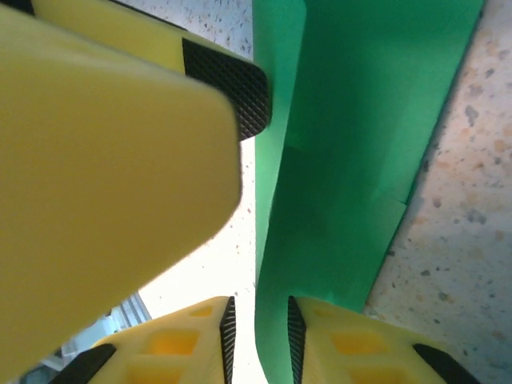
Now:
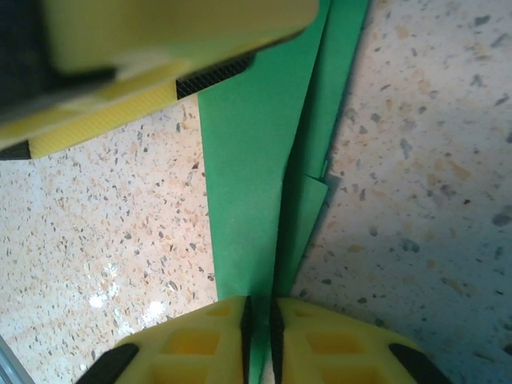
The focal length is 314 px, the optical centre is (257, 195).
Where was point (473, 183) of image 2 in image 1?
out of view
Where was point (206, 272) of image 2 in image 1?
hidden
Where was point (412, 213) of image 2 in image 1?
[478, 182]
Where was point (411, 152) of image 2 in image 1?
[477, 119]
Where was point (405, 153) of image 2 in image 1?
[470, 120]
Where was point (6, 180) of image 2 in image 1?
hidden
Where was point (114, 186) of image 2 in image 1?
hidden
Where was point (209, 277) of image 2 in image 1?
hidden
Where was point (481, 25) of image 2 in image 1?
out of view
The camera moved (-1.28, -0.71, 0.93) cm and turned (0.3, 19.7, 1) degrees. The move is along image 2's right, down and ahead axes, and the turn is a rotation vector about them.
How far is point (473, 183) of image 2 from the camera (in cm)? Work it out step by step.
Same point in image 1: out of view, so can't triangulate
Estimated depth ≈ 6.5 cm
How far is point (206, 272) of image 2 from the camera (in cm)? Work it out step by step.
Same point in image 1: hidden, so can't triangulate
Estimated depth ≈ 10.8 cm
